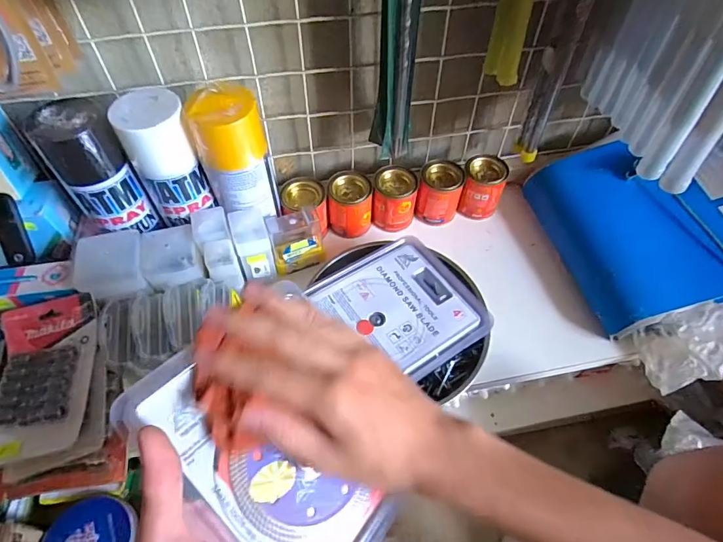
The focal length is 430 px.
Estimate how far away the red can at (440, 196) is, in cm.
54.7
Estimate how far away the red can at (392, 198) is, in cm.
54.3
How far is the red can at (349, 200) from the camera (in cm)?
53.6
